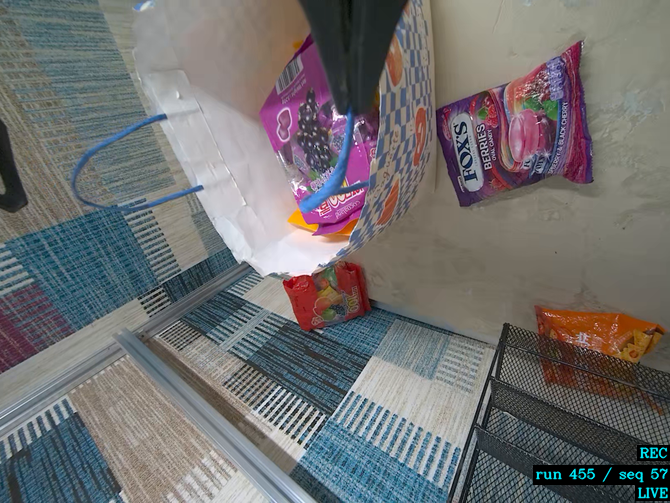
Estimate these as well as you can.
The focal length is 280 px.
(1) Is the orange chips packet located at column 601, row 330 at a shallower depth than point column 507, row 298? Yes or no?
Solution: yes
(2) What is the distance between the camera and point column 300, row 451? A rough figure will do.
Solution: 18 in
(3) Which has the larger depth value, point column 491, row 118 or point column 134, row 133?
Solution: point column 134, row 133
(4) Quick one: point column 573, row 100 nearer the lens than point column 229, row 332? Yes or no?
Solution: yes
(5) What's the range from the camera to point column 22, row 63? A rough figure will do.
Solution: 22 in
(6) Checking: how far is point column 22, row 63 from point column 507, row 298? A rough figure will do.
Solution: 38 in
